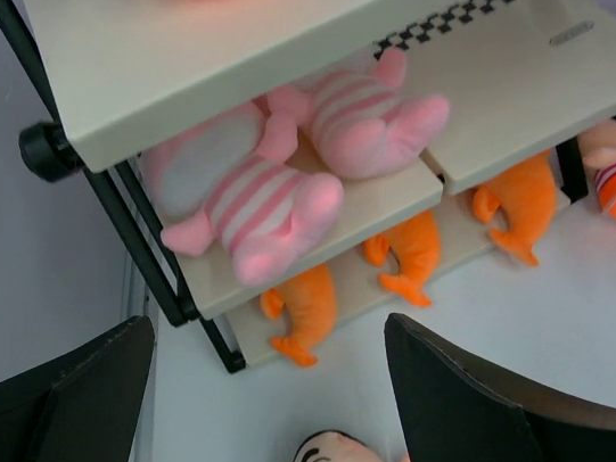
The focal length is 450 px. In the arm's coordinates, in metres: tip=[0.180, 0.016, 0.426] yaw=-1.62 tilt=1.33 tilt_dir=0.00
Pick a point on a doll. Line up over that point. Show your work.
Doll: at (219, 178)
Where the gripper would land: (327, 434)
Gap right in the image ≈ -0.060 m
Gap up in the image ≈ 0.161 m
Image right, in the arm's axes = (cos(yaw), sin(yaw)) = (cos(-1.62), sin(-1.62)) = (-0.049, -0.999)
Image up, in the arm's axes = (-sin(yaw), cos(yaw)) = (0.999, -0.049)
Move = gap right × image right + gap up × image up = -0.060 × (-0.049, -0.999) + 0.161 × (0.999, -0.049) = (0.164, 0.052) m
New position = tip + move = (0.180, 0.016) + (0.164, 0.052) = (0.344, 0.068) m
Distance to move = √(0.164² + 0.052²) = 0.172 m
Lined up already (within 0.02 m)? 0.172 ≥ 0.02, so no
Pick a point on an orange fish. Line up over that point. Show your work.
Orange fish: at (308, 296)
Where the gripper would land: (327, 434)
Gap right in the image ≈ -0.014 m
Gap up in the image ≈ 0.146 m
Image right, in the arm's axes = (cos(yaw), sin(yaw)) = (cos(-1.62), sin(-1.62)) = (-0.049, -0.999)
Image up, in the arm's axes = (-sin(yaw), cos(yaw)) = (0.999, -0.049)
Move = gap right × image right + gap up × image up = -0.014 × (-0.049, -0.999) + 0.146 × (0.999, -0.049) = (0.147, 0.007) m
New position = tip + move = (0.180, 0.016) + (0.147, 0.007) = (0.327, 0.023) m
Distance to move = √(0.147² + 0.007²) = 0.147 m
Lined up already (within 0.02 m)? 0.147 ≥ 0.02, so no
